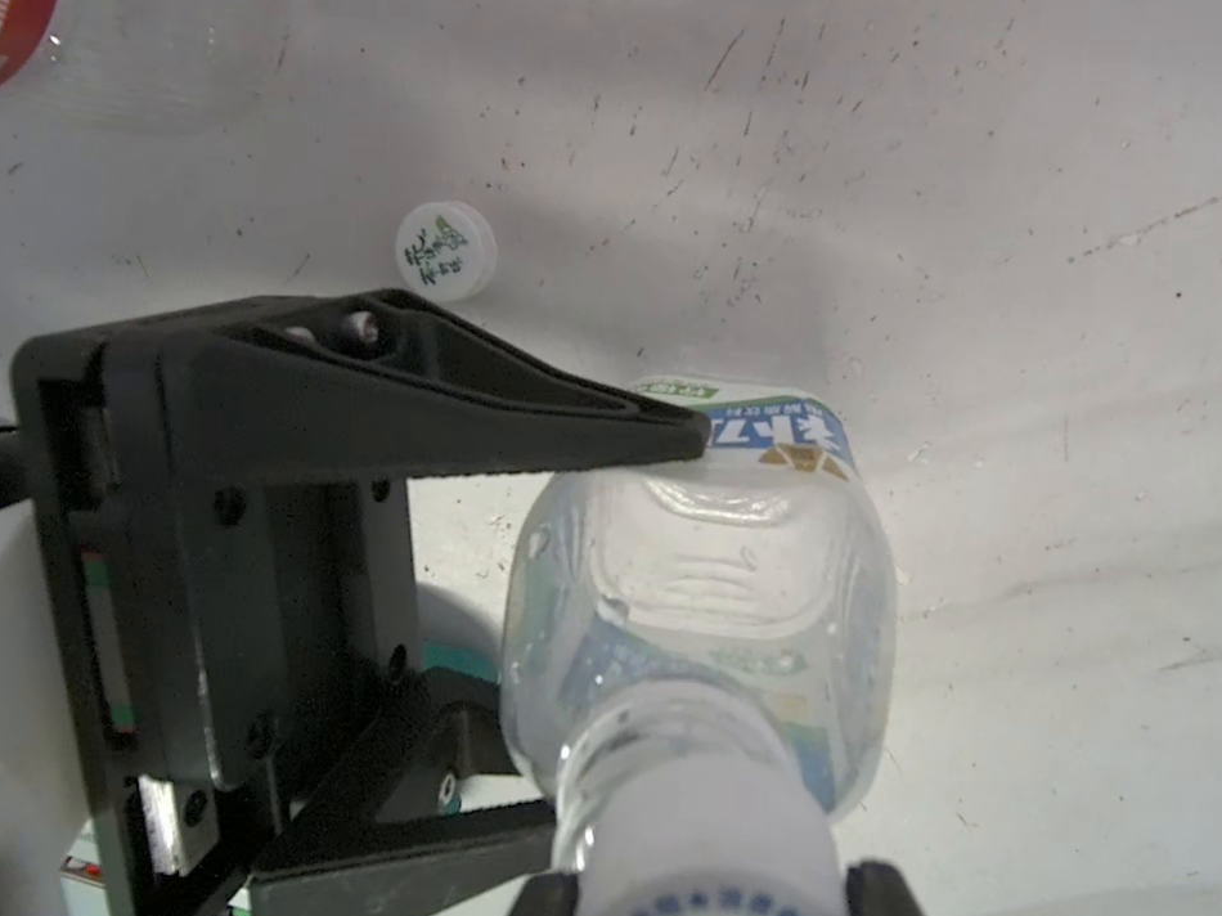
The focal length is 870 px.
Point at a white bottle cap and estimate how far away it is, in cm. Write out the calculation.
Pixel: (449, 239)
Edge pixels: (395, 252), (497, 252)
Apparent size = 497 − 395 = 102 px
Real size ≈ 3.3 cm
Distance from the camera = focal length × real size / apparent size = 870 × 3.3 / 102 = 28.1 cm
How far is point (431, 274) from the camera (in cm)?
27.8
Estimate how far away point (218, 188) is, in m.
0.291
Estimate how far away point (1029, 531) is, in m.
0.288
